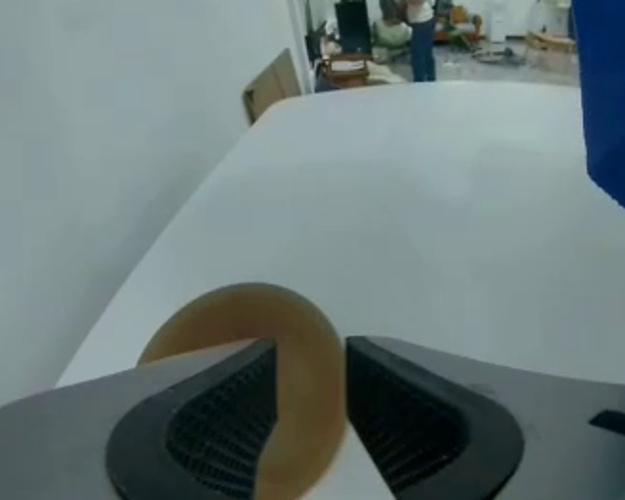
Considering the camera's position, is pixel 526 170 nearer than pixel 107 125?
Yes

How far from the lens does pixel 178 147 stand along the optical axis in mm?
463

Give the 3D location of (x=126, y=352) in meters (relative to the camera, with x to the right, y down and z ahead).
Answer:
(-0.153, 0.091, 0.215)

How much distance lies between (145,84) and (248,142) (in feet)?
0.64

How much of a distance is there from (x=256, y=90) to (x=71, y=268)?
70.4 centimetres

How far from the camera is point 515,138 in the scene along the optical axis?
0.29 meters

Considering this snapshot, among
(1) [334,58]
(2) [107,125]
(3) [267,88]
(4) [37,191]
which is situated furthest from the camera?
(1) [334,58]

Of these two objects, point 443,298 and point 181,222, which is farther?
point 181,222

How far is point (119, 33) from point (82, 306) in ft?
1.25

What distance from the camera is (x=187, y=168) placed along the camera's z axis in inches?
19.57

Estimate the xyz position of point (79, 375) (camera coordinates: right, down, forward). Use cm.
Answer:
(-19.6, 11.5, 20.2)

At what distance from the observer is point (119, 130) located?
1.086 feet

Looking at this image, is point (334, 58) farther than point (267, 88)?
Yes

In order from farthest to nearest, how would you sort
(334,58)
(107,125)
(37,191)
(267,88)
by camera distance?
(334,58)
(267,88)
(107,125)
(37,191)

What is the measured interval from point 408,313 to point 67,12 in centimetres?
48.8

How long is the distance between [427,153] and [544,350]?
0.769 feet

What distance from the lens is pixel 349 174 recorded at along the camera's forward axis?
316 millimetres

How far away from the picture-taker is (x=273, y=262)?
0.26 m

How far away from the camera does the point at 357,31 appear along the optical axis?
279.7 cm

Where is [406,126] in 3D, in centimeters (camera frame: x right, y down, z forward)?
(13.0, -16.4, 35.5)

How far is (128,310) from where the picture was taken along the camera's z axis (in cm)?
24.5

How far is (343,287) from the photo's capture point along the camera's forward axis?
0.746 ft

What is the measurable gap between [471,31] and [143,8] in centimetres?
551.3
